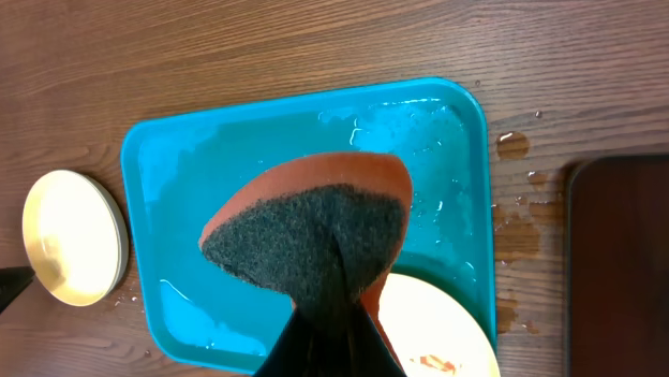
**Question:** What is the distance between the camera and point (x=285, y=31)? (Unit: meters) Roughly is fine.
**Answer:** 0.35 meters

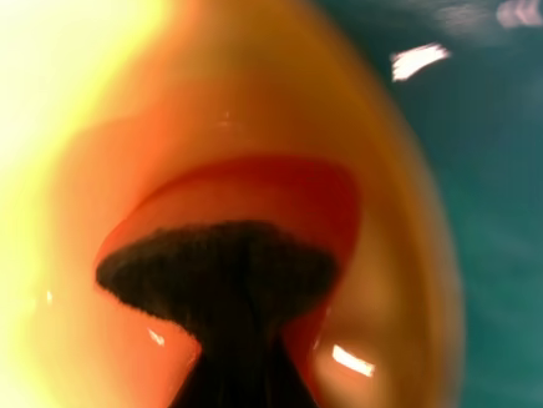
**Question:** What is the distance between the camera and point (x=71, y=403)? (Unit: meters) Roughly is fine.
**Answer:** 0.12 meters

